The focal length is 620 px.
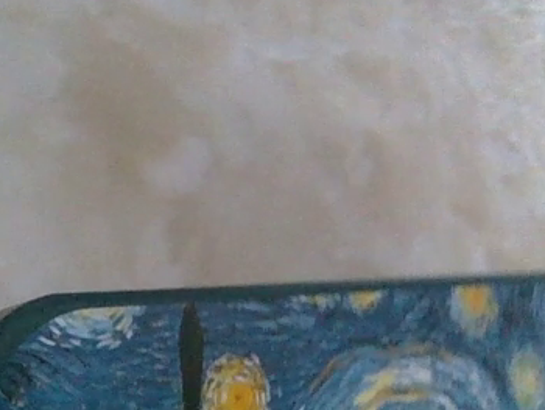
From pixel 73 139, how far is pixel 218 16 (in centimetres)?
7.5

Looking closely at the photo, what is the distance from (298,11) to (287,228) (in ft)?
0.284

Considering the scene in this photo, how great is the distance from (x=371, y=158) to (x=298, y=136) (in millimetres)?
39

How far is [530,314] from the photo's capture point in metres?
0.152

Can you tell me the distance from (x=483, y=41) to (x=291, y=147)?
0.158m

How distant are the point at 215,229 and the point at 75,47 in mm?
68

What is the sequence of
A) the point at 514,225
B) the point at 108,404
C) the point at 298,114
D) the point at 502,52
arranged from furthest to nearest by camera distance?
1. the point at 502,52
2. the point at 514,225
3. the point at 298,114
4. the point at 108,404

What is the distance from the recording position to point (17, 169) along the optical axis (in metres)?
0.156

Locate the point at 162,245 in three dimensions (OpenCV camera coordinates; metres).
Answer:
(-0.033, 0.012, 0.179)

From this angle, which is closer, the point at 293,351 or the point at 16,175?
the point at 293,351

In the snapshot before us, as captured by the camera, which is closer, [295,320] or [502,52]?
[295,320]

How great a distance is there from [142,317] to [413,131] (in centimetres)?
20.8

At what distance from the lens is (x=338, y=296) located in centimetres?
11.1

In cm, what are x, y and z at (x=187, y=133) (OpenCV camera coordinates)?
(-2.7, -2.3, 19.5)

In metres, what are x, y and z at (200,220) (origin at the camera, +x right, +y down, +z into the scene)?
(-0.023, 0.005, 0.190)

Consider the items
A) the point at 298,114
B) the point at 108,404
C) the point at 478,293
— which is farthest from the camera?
the point at 298,114

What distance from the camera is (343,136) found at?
0.244 m

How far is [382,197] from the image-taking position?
0.251m

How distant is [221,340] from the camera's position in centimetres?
9.3

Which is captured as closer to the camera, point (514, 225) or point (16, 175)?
point (16, 175)

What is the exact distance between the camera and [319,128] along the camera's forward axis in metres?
0.236

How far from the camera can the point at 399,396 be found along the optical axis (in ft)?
0.379

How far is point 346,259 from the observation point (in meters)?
0.229
